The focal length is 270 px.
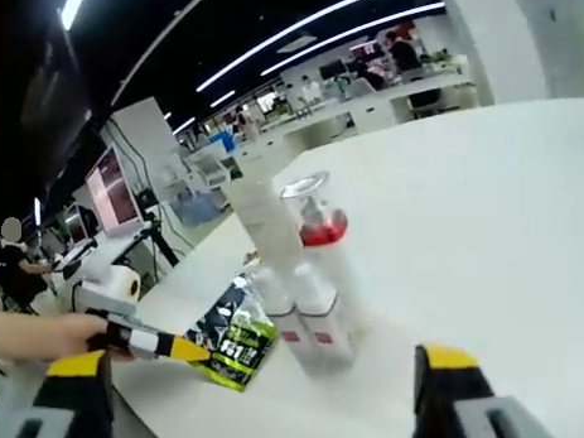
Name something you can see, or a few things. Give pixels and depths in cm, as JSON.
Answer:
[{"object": "pump bottle", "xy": [317, 230], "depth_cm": 21.3}]

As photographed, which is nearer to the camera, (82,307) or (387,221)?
(82,307)

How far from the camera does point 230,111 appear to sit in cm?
499.7

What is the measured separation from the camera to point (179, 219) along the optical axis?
3.609 metres

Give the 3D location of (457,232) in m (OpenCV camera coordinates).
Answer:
(0.231, 0.015, 0.316)

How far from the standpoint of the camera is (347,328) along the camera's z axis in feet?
0.709

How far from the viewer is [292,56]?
15.292 ft

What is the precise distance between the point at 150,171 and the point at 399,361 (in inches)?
176.66

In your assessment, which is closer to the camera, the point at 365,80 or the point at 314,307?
the point at 314,307

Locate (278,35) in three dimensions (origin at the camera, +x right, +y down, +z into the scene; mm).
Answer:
(-151, -3358, 4005)

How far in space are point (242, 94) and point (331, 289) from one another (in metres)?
5.519

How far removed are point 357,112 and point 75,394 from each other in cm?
250.2

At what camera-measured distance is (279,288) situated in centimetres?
20.7

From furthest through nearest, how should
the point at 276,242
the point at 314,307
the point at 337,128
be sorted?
1. the point at 337,128
2. the point at 276,242
3. the point at 314,307

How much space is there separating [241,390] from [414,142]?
78.0cm

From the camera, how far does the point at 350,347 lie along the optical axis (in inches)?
8.57

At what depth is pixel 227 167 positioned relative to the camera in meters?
3.444

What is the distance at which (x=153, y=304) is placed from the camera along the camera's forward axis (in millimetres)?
511
